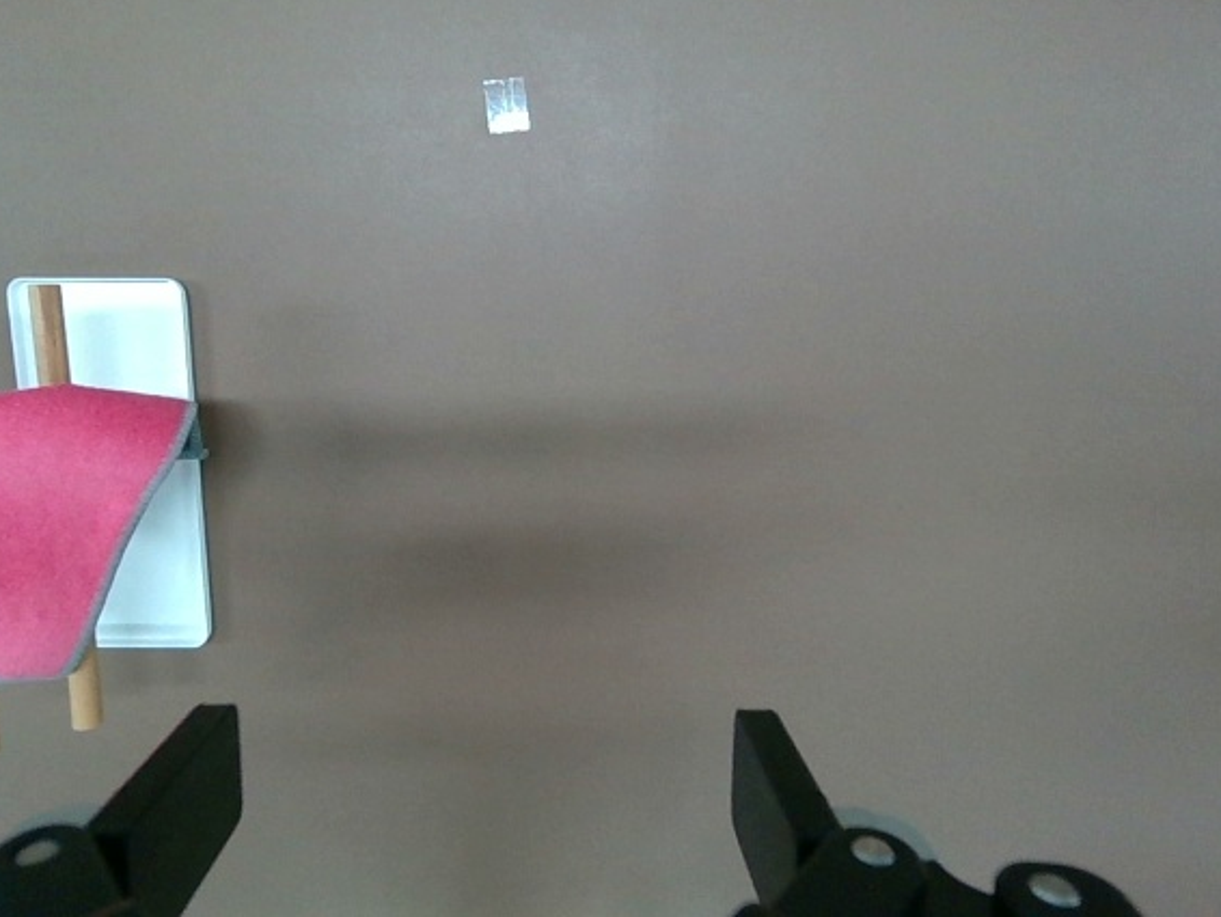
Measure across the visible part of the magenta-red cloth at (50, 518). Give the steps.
Real size ≈ 15.2 cm
Edge pixels: (44, 388), (58, 676)
Size in the image = sqrt((58 - 44)^2 + (676 - 388)^2) = 288 px
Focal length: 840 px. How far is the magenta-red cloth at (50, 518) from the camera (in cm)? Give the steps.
Distance = focal length * real size / size in the image = 840 * 15.2 / 288 = 44.3 cm
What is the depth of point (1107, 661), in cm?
56.6
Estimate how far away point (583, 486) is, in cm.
54.2
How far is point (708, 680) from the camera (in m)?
0.566
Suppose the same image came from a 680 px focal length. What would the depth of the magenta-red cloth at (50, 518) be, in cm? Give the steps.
Distance = focal length * real size / size in the image = 680 * 15.2 / 288 = 35.9 cm
